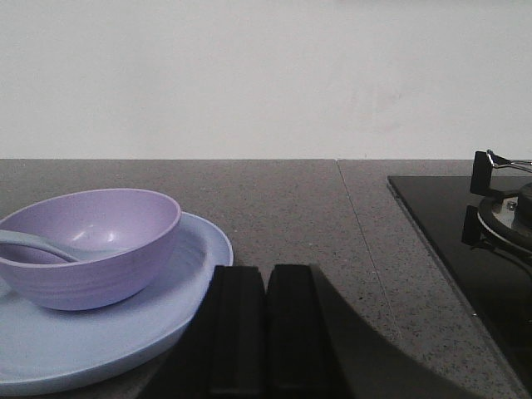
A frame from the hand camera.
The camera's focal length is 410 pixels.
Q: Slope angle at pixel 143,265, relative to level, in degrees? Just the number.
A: 73
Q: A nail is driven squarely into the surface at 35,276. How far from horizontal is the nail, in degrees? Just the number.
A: 12
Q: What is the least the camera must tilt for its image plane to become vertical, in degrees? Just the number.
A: 22
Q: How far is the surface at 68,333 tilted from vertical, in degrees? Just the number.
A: 89
